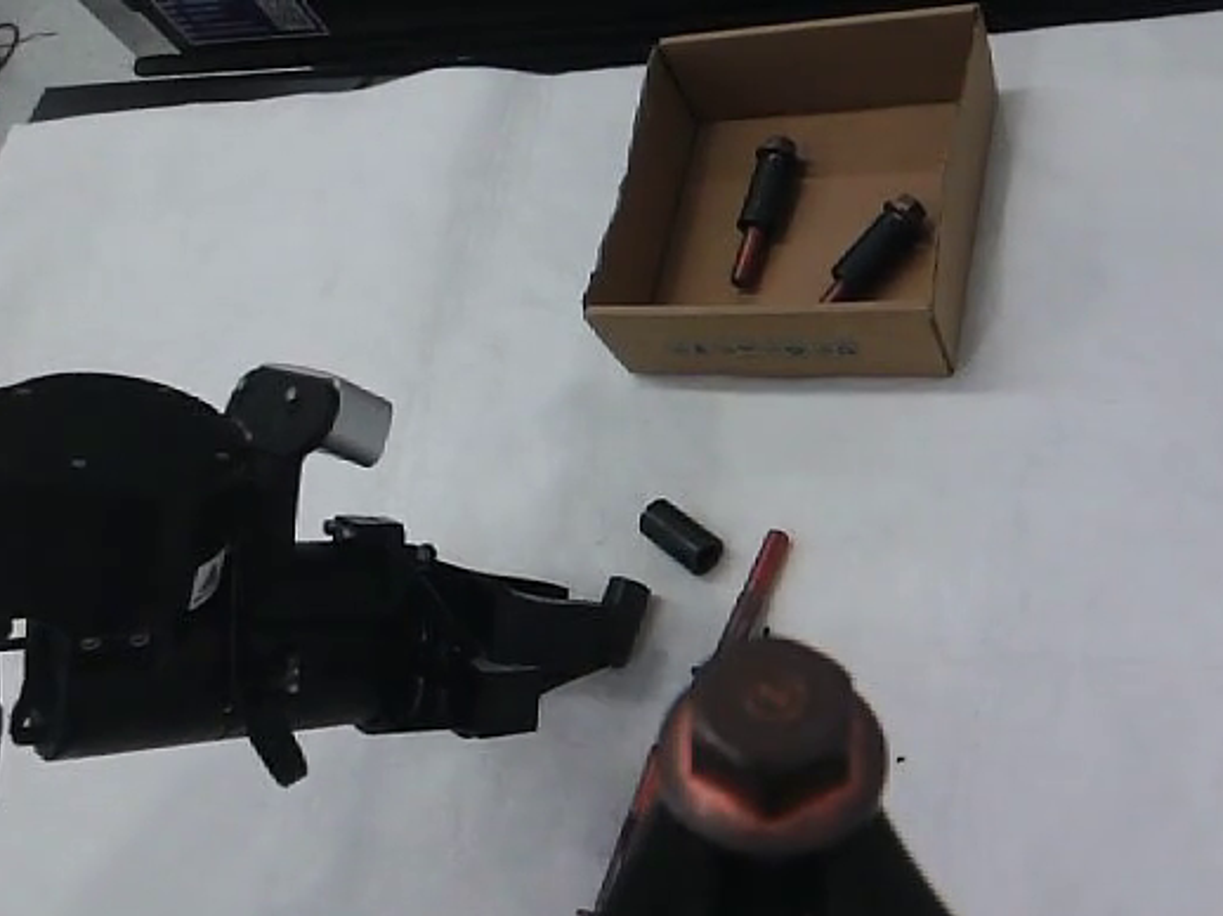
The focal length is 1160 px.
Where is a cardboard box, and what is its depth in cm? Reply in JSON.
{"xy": [881, 100], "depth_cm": 55.7}
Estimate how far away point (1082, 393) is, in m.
0.470
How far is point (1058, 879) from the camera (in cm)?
39.9
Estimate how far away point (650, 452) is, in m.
0.525
